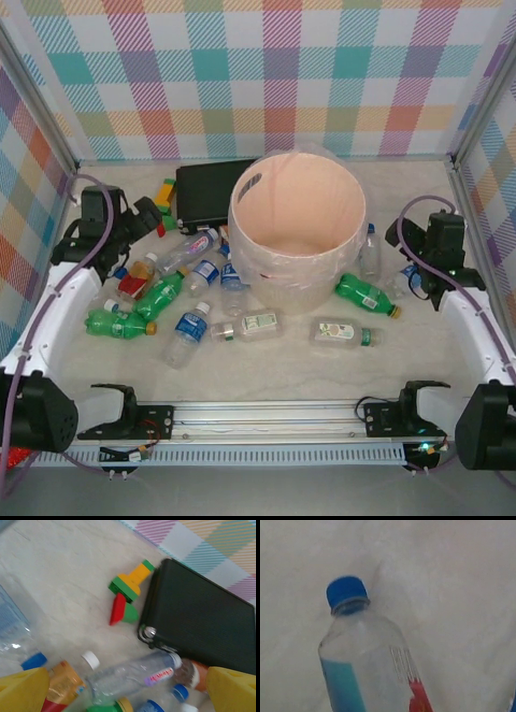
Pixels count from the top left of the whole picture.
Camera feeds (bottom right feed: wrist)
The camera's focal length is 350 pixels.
Q1. In three-dimensional space, how far apart are the spot at pixel (395, 610) and the teal-label bottle at (378, 700)?
A1. 9.0 cm

Q2. depth check: the spot at pixel (306, 569) vs the spot at pixel (395, 610), which is farther
A2. the spot at pixel (306, 569)

Q3. Now determine: the teal-label bottle at (378, 700) or the spot at pixel (441, 525), which is farther from the camera?
A3. the spot at pixel (441, 525)

Q4. Which object lies further away from the lens, the spot at pixel (381, 625) or the spot at pixel (406, 604)?
A4. the spot at pixel (406, 604)

Q5. Please verify whether the lens is less than 20 cm from the spot at pixel (498, 629).
A5. no

Q6. Camera-to-spot at pixel (385, 665) range?
A6. 23.2 cm

